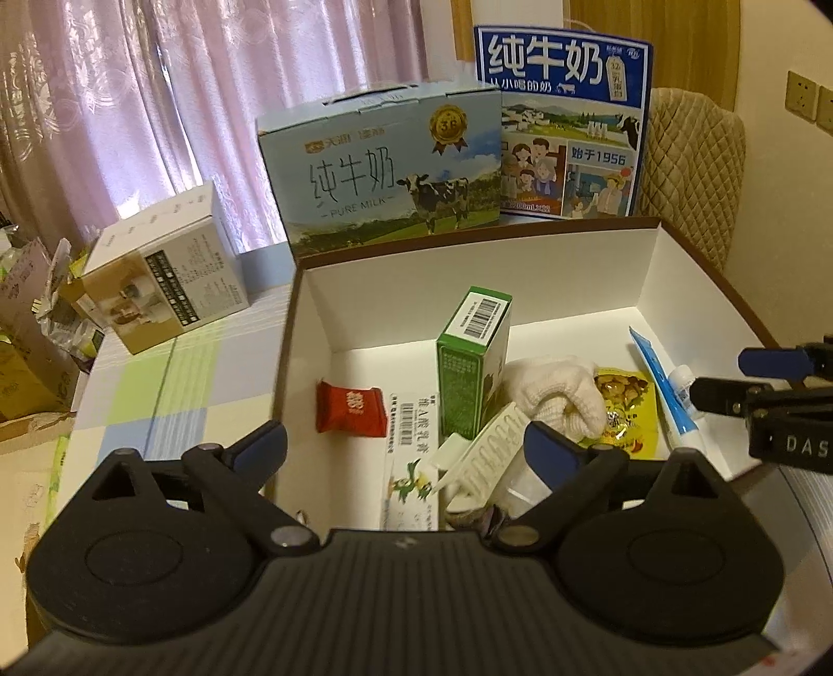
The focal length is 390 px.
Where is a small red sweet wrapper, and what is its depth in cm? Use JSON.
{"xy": [350, 408], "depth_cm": 30.0}
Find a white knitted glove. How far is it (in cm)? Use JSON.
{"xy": [552, 395], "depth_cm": 26.5}
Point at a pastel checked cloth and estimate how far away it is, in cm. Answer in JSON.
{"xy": [156, 385], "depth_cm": 37.6}
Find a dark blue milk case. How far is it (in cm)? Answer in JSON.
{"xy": [563, 125], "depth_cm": 42.1}
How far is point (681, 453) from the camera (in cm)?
7.8
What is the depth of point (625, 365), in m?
0.331
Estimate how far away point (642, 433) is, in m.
0.262
